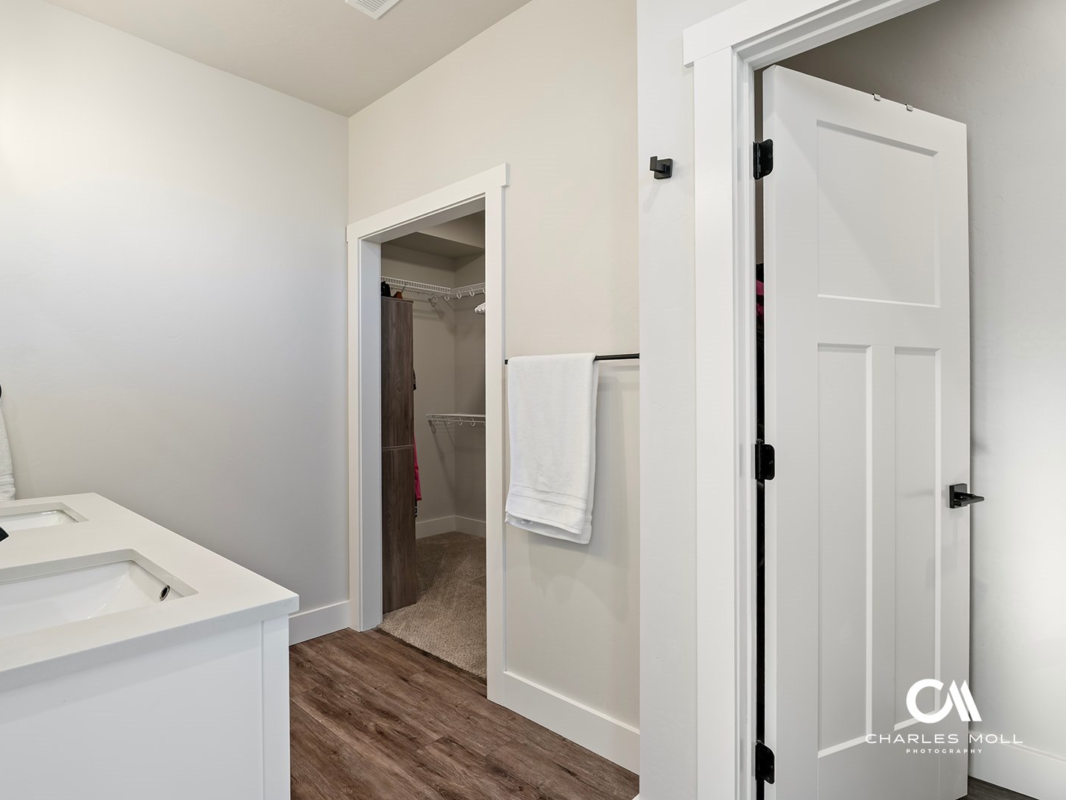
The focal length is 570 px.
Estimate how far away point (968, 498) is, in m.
1.618
